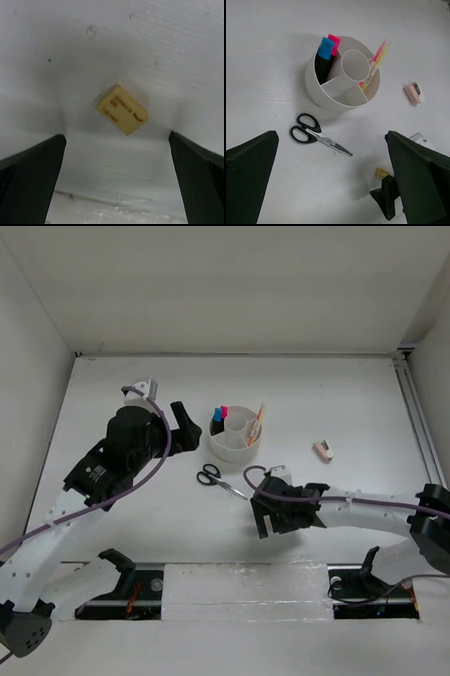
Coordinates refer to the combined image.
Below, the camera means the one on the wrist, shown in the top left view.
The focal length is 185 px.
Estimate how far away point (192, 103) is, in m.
0.136
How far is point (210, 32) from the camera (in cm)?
11.3
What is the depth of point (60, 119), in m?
0.150
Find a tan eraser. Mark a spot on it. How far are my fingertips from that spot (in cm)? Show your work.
Where the fingertips would meet: pixel (117, 137), depth ≈ 14.9 cm
Tan eraser: pixel (123, 108), depth ≈ 12.9 cm
Ahead = object depth - fingertip depth = 12.9 - 14.9 = -2.0 cm
Right of the fingertips ≈ 0.5 cm
Down from the fingertips ≈ -2.2 cm
Straight-line distance = √(ahead² + right² + down²) = √((-2.0)² + 0.5² + (-2.2)²) = 3.0 cm
